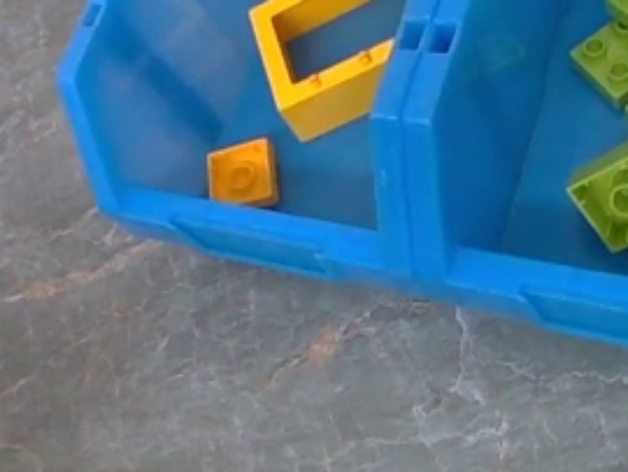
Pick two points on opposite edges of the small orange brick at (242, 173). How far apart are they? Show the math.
Real size ≈ 3.4 cm
Edge pixels: (207, 176), (275, 171)
Apparent size = √((275 - 207)² + (176 - 171)²) = 68 px
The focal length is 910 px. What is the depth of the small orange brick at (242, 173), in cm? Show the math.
Depth = focal length × real size / apparent size = 910 × 3.4 / 68 = 45.5 cm
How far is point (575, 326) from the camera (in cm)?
33.0
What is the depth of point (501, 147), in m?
0.36
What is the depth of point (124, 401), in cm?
43.8
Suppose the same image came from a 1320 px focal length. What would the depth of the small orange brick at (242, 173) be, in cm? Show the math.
Depth = focal length × real size / apparent size = 1320 × 3.4 / 68 = 66.0 cm
